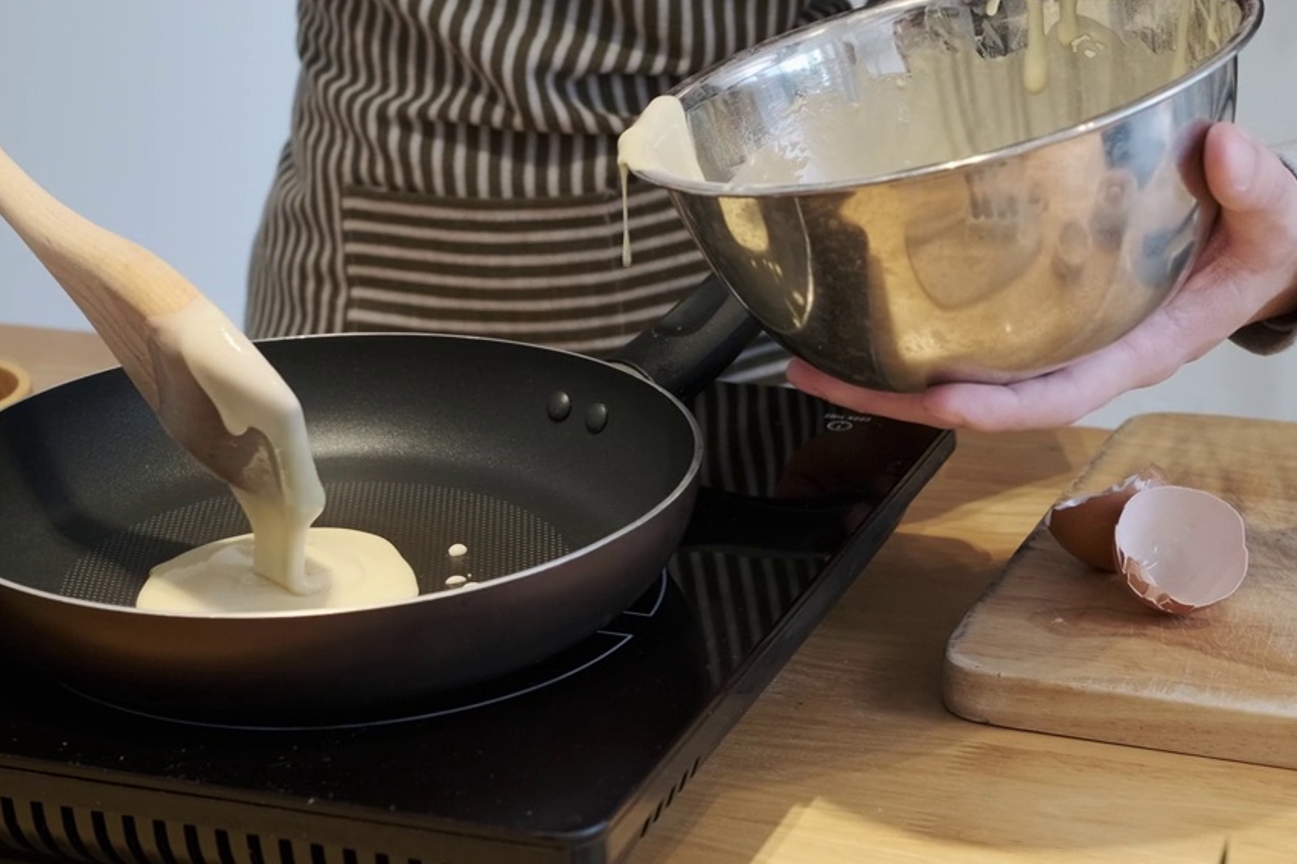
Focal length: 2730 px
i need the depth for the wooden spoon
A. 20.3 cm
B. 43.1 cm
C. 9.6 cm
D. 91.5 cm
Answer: D.
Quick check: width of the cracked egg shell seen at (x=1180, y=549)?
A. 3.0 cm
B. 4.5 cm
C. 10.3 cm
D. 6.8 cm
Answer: B.
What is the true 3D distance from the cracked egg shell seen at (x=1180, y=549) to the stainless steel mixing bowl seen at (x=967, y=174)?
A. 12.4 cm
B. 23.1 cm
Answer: B.
